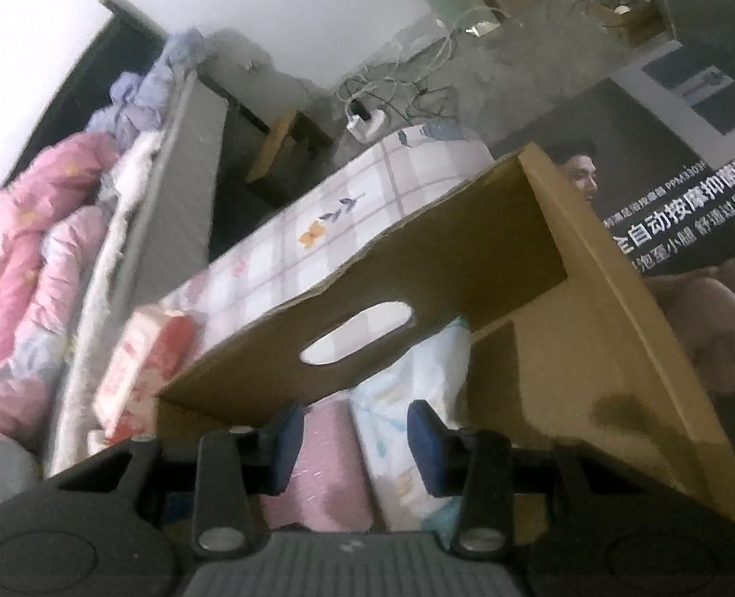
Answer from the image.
From where the picture was taken, the big dark box @ (701, 195) is about 28.2cm away.
The distance between the lens and the spot at pixel (321, 10) is 137.2cm.
Measured from the camera, the spot at pixel (116, 240) is 79.7cm away.
Comparing the spot at pixel (185, 158) with the spot at pixel (647, 237), the object at greater depth is the spot at pixel (185, 158).
Between the spot at pixel (425, 257) and the spot at pixel (20, 86), the one lying at greater depth is the spot at pixel (20, 86).
The direct distance between the spot at pixel (425, 257) and the big dark box @ (701, 195) works out to 26.2cm.
The distance of the spot at pixel (321, 10) from the spot at pixel (116, 240) is about 115.8cm.
